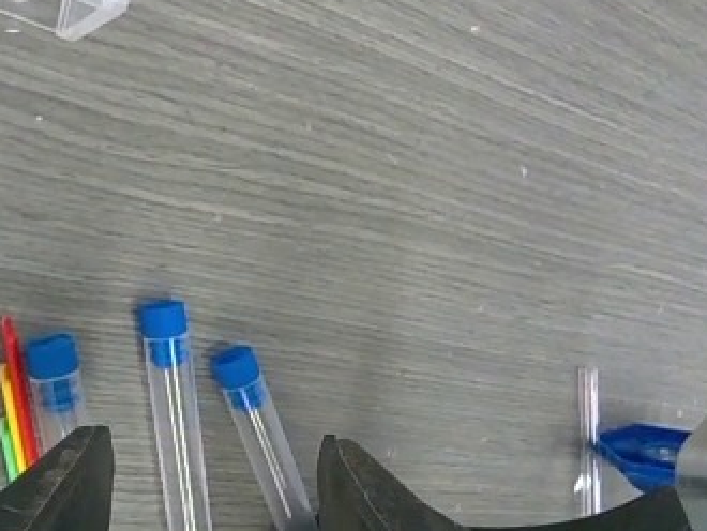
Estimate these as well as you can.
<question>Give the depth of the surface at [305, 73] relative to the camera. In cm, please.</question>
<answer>26.1 cm</answer>
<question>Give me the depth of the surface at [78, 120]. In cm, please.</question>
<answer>21.7 cm</answer>
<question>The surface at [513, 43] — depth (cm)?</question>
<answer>31.5 cm</answer>
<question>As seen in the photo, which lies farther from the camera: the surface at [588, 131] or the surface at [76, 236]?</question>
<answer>the surface at [588, 131]</answer>
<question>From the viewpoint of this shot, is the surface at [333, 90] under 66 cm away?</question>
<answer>yes</answer>
